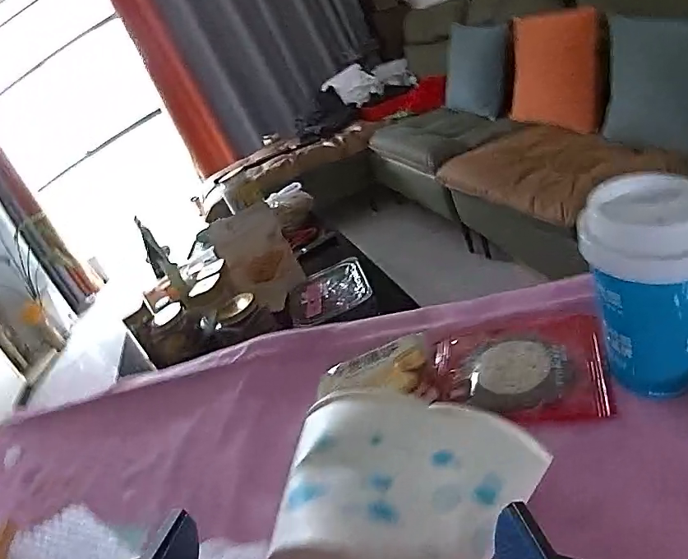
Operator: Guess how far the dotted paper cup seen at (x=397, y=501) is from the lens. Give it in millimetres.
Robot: Close to 126 mm.
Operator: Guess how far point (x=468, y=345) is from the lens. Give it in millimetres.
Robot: Close to 222 mm.
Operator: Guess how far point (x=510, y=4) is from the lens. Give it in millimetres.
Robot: Close to 1714 mm.
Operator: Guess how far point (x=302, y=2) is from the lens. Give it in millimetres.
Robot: Close to 3102 mm.
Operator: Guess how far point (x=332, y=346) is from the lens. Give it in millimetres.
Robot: Close to 269 mm.
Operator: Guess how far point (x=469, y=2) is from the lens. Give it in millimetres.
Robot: Close to 2025 mm.
